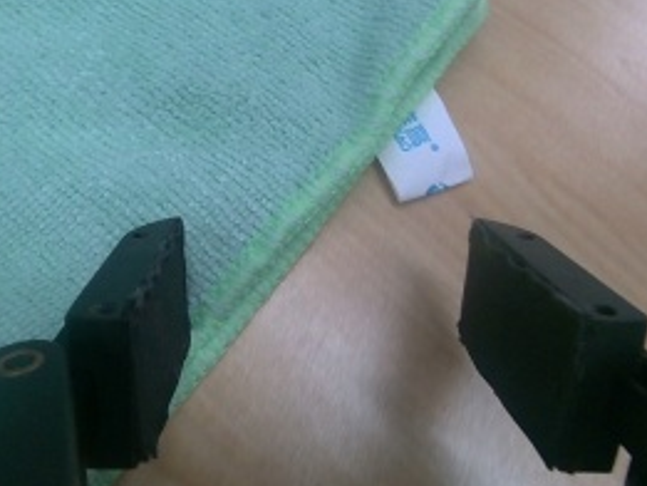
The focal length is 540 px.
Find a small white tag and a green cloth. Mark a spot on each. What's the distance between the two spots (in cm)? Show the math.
Small white tag: at (425, 159), depth ~ 12.5 cm
Green cloth: at (33, 90), depth ~ 11.1 cm
Offset in the image plane ~ 8.6 cm
Depth offset = 12.5 - 11.1 = 1.4 cm
Distance = sqrt(offset in the image plane**2 + depth offset**2) = sqrt(8.6**2 + 1.4**2) = 8.7 cm
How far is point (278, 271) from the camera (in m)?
0.114
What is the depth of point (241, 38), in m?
0.119
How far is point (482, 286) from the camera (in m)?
0.087
